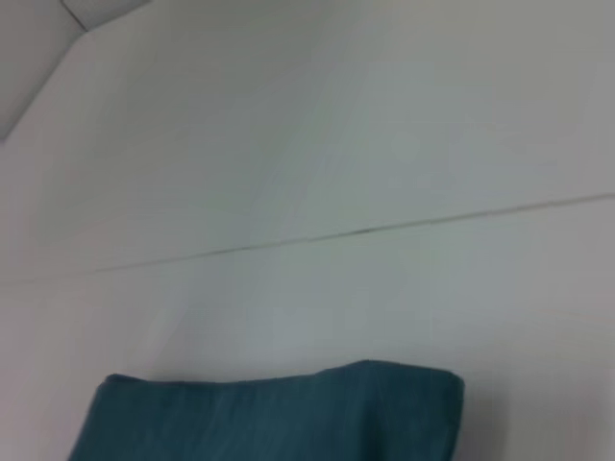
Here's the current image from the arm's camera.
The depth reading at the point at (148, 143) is 70.6 centimeters.
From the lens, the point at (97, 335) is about 51.8 centimeters away.
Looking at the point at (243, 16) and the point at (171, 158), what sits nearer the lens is the point at (171, 158).
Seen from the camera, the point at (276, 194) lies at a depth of 51.6 centimeters.
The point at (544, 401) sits 29.7 centimeters from the camera.
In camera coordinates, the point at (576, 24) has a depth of 45.4 centimeters.
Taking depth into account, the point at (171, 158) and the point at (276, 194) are 19.2 centimeters apart.
